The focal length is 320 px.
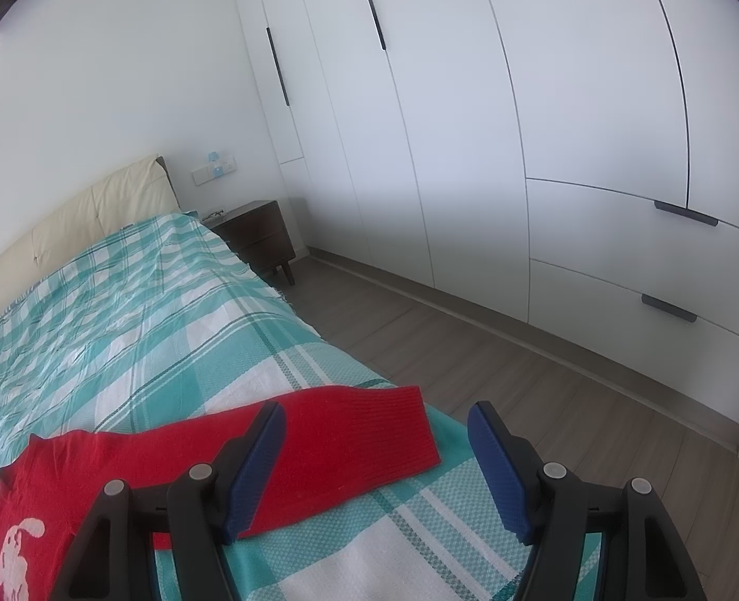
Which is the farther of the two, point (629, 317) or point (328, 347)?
point (629, 317)

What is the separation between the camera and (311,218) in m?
1.767

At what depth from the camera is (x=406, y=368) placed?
980 millimetres

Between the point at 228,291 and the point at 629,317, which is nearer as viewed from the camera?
the point at 228,291

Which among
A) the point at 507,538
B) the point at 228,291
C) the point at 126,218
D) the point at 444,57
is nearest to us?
the point at 507,538

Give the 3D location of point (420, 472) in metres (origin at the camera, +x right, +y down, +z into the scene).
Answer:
(0.030, 0.103, 0.173)

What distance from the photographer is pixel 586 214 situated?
583 mm

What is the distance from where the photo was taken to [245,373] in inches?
10.69

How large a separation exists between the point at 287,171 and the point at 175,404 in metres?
1.728

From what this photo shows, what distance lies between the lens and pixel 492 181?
2.484ft

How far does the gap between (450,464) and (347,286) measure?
139.5cm

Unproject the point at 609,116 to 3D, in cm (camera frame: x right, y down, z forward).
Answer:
(46.4, -37.4, 42.4)

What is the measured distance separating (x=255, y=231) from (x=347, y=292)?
0.549 metres

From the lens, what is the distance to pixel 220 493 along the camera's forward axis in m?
0.063

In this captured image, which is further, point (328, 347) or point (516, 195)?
point (516, 195)

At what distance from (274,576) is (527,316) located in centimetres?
91.0

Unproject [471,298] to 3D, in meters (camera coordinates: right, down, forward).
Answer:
(0.338, -0.008, 1.039)

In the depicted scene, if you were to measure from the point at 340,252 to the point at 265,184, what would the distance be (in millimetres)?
676

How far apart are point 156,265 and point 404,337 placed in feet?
2.905

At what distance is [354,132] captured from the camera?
1107mm

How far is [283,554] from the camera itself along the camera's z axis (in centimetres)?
14.1

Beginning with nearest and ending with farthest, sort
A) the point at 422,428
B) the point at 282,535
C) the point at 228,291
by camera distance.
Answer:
the point at 282,535 → the point at 422,428 → the point at 228,291

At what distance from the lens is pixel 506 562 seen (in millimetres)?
108
